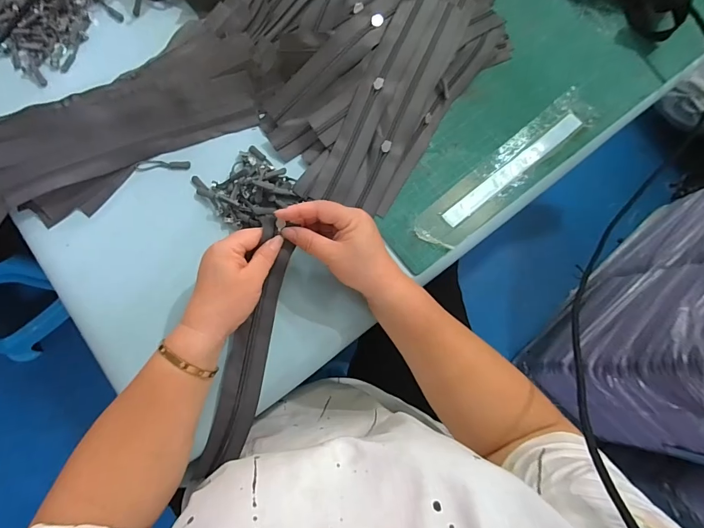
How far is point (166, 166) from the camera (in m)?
0.452
